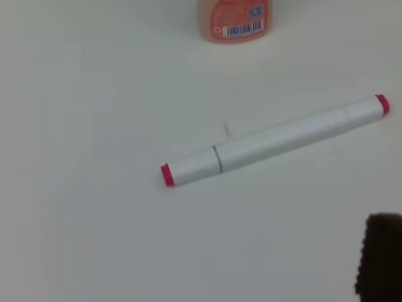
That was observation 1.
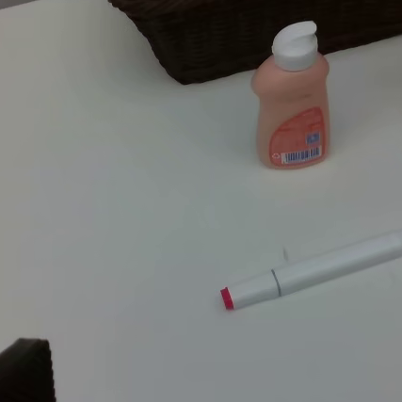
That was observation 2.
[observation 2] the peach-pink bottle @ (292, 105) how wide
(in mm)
In reality, the peach-pink bottle @ (292, 105) is 49 mm wide.
